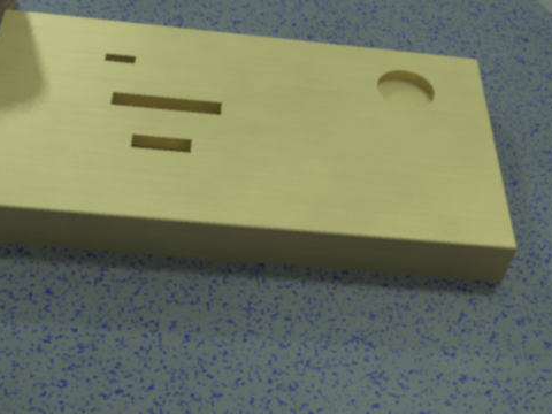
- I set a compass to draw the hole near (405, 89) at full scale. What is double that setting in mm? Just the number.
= 23
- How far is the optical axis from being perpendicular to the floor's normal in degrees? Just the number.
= 47
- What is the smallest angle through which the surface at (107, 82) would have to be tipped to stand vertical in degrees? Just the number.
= 90
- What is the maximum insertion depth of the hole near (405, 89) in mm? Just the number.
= 4
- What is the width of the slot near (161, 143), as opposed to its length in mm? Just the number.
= 7
